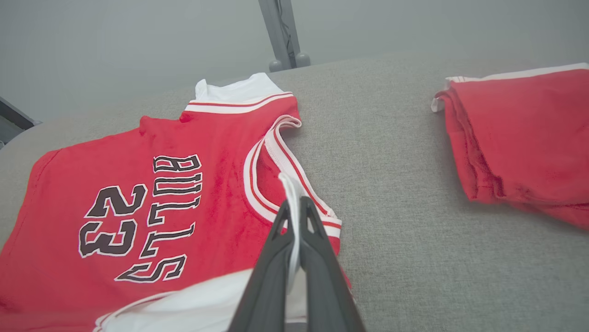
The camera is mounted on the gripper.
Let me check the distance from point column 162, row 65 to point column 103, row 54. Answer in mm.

165 mm

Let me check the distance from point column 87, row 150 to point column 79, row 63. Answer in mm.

522 mm

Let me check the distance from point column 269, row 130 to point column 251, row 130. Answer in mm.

36 mm

